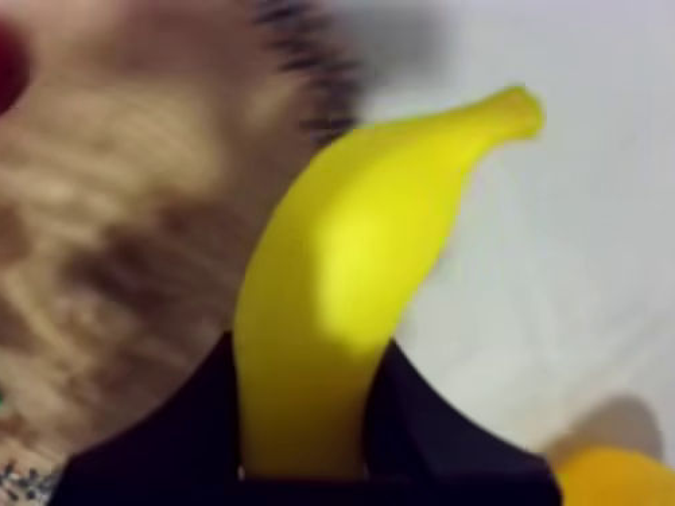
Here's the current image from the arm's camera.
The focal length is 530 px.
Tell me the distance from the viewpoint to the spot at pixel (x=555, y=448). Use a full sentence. The camera sees the spot at pixel (x=555, y=448) at a depth of 0.294 metres.
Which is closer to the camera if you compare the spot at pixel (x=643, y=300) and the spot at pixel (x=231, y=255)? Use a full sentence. Of the spot at pixel (x=643, y=300) and the spot at pixel (x=231, y=255), the lower depth value goes to the spot at pixel (x=231, y=255).
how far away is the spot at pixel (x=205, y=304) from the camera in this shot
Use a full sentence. The estimated depth of the spot at pixel (x=205, y=304) from the camera is 0.220 metres.
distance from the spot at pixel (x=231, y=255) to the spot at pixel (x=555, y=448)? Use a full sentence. Between the spot at pixel (x=231, y=255) and the spot at pixel (x=555, y=448), the distance is 0.233 metres.
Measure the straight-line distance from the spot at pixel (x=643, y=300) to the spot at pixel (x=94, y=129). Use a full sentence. The spot at pixel (x=94, y=129) lies at a distance from the spot at pixel (x=643, y=300) of about 0.321 metres.
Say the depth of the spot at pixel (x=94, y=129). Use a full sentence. The photo places the spot at pixel (x=94, y=129) at a depth of 0.196 metres.
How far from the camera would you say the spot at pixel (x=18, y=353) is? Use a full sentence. From the viewpoint of this photo, the spot at pixel (x=18, y=353) is 0.203 metres away.
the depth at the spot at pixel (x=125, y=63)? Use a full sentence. The photo places the spot at pixel (x=125, y=63) at a depth of 0.194 metres.
